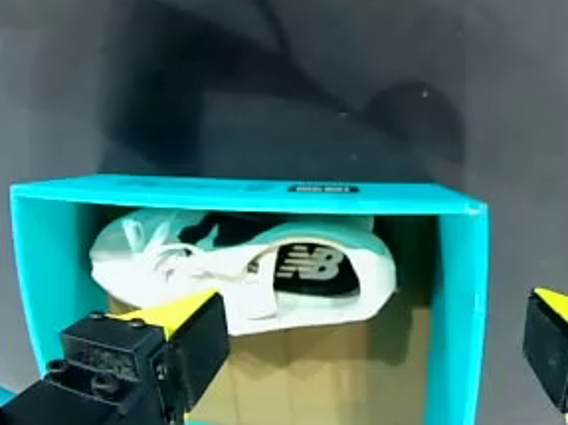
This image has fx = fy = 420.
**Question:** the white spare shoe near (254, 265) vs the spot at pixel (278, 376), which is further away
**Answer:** the spot at pixel (278, 376)

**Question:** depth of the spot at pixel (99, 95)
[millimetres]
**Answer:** 427mm

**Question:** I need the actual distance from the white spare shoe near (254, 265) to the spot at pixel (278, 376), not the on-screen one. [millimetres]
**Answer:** 182mm

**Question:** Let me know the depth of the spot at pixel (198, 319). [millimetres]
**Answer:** 107mm

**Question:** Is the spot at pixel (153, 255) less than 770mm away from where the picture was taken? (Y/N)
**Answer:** Y

